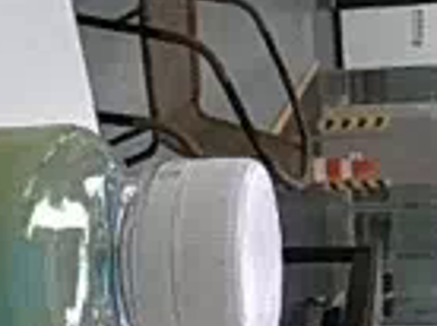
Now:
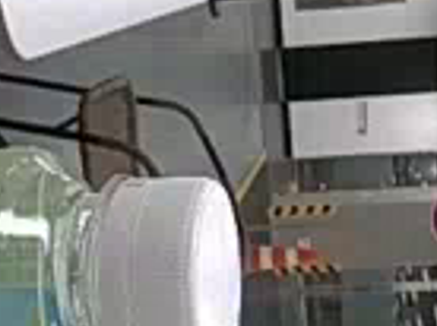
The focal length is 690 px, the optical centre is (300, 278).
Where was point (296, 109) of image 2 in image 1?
[348, 17]
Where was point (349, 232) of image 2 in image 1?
[401, 147]
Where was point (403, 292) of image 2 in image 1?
out of view
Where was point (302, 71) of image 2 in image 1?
out of view
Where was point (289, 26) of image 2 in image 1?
out of view
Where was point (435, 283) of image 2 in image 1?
out of view
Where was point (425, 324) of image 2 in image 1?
out of view
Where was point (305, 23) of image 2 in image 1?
out of view
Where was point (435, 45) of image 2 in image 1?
out of view
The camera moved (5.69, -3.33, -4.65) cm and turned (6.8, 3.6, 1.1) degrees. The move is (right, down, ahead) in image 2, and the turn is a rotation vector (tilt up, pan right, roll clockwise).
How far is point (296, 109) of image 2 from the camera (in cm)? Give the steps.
Match in image 1: (348, 17)
Lens distortion: small
Without the rotation = (348, 17) rotated by (-6.8, -3.6, -1.1) degrees = (300, 107)
Disparity in x = 300 - 296 = 4 px, too small to triangulate
Estimated depth ≈ 1023.5 cm
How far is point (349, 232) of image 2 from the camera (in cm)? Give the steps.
Match in image 1: (401, 147)
Lens distortion: small
Without the rotation = (401, 147) rotated by (-6.8, -3.6, -1.1) degrees = (354, 230)
Disparity in x = 354 - 349 = 5 px, too small to triangulate
Estimated depth ≈ 751.8 cm
